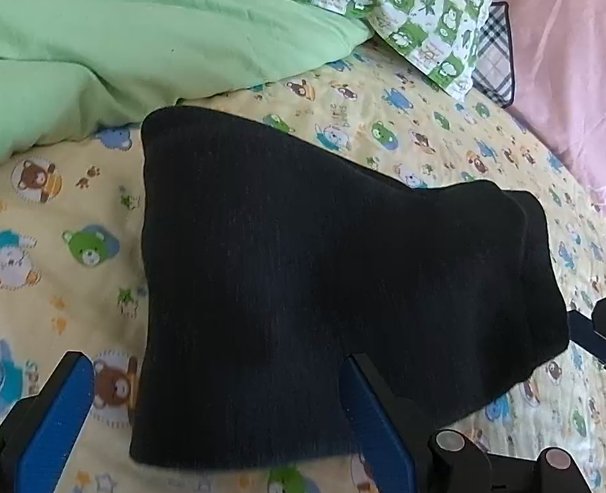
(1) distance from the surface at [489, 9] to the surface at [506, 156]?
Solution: about 206 mm
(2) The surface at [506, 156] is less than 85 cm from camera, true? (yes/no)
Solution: yes
